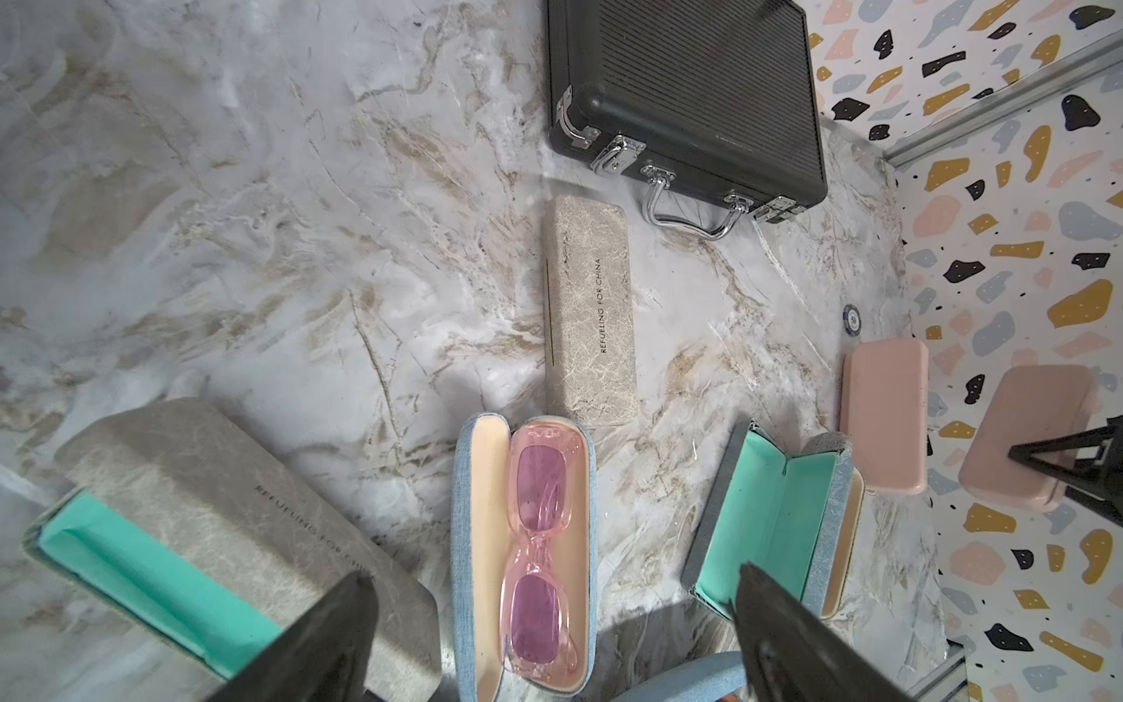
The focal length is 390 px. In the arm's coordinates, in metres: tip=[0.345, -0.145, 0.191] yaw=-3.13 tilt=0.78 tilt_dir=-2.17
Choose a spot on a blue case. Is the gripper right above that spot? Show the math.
Blue case: at (464, 549)
Going straight down, the gripper lands at: (416, 489)
Offset right in the image: about 0.017 m
Offset up in the image: about -0.024 m
Image right, in the arm's axes = (cos(yaw), sin(yaw)) = (cos(-3.13), sin(-3.13)) = (-1.000, -0.012)
Image up, in the arm's axes = (-sin(yaw), cos(yaw)) = (0.012, -1.000)
Move = offset right * image right + offset up * image up = 0.017 * (-1.000, -0.012) + (-0.024) * (0.012, -1.000) = (-0.017, 0.024) m
Target = tip + move = (0.345, -0.145) + (-0.017, 0.024) = (0.328, -0.121) m
Length of the move = sqrt((-0.017)^2 + 0.024^2) = 0.029 m
Lined up (within 0.02 m)? 0.029 >= 0.02, so no
